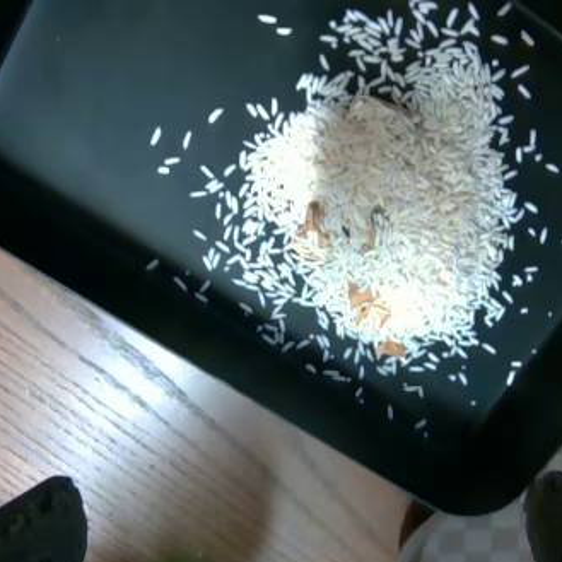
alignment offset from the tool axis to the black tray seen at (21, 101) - left 11.1 cm, then up 5.0 cm
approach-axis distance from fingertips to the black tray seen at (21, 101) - 16.1 cm
